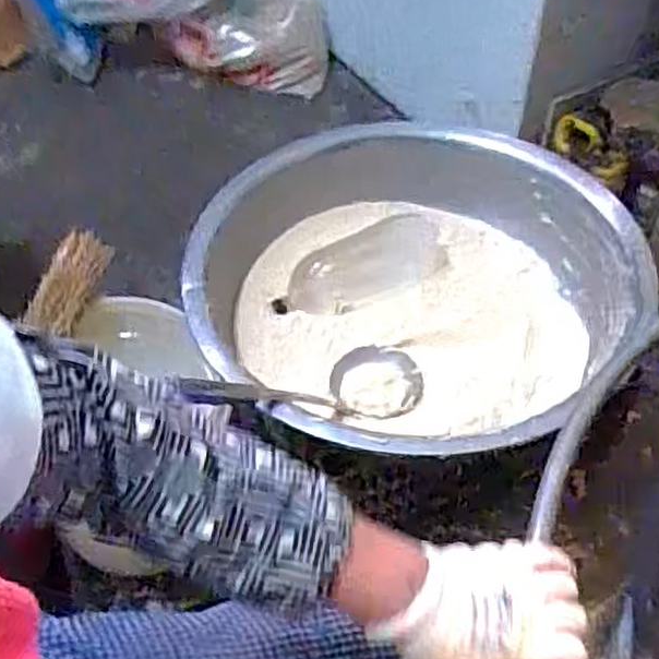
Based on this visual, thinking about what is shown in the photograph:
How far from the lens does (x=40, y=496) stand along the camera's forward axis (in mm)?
367

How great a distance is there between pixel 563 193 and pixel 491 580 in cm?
67.2

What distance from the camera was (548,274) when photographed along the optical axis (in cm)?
105.1

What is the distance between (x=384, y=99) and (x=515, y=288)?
0.982 metres

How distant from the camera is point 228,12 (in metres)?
2.022

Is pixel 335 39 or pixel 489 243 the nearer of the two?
pixel 489 243

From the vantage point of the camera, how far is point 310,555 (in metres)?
0.452

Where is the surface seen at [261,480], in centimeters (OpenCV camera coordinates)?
(-3.9, 8.7, 44.6)

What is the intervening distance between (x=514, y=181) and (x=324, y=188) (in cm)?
27.2

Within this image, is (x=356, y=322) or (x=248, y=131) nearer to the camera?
(x=356, y=322)

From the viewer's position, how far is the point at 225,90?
6.426 feet

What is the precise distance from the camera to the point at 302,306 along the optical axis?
1.030 meters

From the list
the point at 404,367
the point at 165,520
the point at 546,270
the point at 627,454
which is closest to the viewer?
the point at 165,520

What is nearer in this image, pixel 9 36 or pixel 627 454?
pixel 627 454

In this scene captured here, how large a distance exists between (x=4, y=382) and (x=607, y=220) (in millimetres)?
848

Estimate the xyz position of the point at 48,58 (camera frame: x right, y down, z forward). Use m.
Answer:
(-0.704, -0.677, 1.999)

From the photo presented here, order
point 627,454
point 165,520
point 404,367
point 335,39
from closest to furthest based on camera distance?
1. point 165,520
2. point 627,454
3. point 404,367
4. point 335,39

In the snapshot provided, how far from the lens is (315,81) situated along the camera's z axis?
6.302 ft

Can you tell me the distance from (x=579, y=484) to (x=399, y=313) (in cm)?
44.2

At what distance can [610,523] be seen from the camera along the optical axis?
23.14 inches

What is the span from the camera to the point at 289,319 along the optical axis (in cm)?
102.6

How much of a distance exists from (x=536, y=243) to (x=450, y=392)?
0.277 meters

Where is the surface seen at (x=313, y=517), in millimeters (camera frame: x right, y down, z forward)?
(-9, 111, 456)
